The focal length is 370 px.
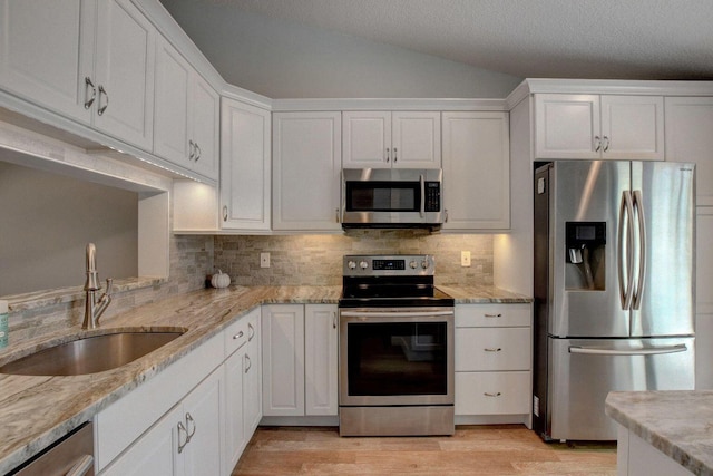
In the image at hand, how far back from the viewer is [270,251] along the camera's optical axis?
300cm

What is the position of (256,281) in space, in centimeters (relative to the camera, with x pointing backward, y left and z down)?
(-300, 80, 35)

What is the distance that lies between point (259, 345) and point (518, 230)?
6.20ft

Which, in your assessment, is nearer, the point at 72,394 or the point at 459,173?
the point at 72,394

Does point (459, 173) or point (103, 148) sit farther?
point (459, 173)

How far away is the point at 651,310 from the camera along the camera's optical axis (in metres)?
2.19

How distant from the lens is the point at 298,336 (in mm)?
2408

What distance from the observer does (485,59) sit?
2854 mm

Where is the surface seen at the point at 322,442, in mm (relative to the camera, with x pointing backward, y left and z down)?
(-2326, 211, 1269)

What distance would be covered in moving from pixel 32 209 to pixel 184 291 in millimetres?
994

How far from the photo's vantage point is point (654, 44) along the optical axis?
2434 mm

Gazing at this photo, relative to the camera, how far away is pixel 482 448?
2258 millimetres

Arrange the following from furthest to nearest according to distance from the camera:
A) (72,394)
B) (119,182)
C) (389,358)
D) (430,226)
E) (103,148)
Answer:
(430,226) > (389,358) > (119,182) > (103,148) > (72,394)

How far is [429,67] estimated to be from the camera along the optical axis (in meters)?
2.98

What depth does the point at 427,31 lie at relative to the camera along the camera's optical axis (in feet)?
8.66

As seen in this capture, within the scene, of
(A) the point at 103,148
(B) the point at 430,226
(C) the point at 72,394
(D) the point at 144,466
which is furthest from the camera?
(B) the point at 430,226

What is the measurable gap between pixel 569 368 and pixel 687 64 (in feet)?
7.55

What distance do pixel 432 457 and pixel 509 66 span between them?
2.79 meters

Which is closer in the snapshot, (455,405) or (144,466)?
(144,466)

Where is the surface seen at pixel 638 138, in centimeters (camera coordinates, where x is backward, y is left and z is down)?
(-243, -183, -64)

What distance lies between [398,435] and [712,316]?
216 centimetres

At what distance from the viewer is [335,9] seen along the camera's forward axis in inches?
102

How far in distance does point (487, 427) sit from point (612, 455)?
2.27ft
